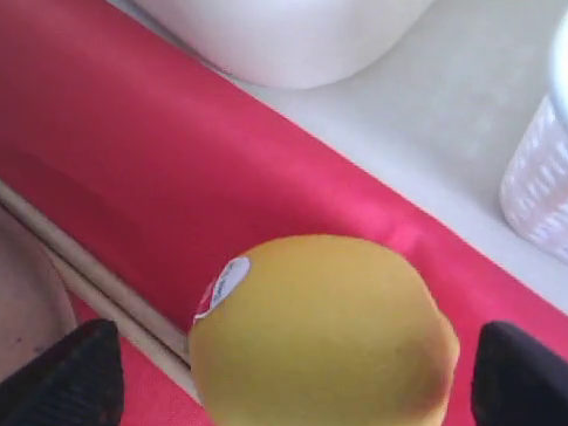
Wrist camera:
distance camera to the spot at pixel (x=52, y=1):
20 cm
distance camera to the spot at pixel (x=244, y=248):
18 cm
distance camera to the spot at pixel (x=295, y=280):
13 cm
